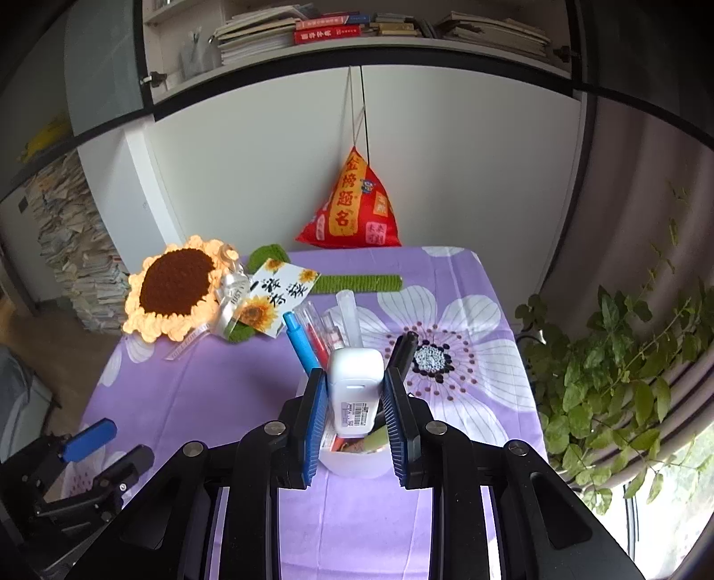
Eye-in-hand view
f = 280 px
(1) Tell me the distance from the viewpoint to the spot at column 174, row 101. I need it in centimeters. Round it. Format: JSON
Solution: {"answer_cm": 40}
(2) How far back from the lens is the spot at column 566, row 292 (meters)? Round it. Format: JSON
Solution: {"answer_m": 0.66}
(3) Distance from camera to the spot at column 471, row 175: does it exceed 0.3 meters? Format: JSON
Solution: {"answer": true}
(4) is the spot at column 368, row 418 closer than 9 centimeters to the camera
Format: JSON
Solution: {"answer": false}
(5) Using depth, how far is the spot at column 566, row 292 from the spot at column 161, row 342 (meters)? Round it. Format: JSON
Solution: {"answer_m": 0.99}
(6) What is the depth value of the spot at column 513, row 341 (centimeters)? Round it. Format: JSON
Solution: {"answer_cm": 29}
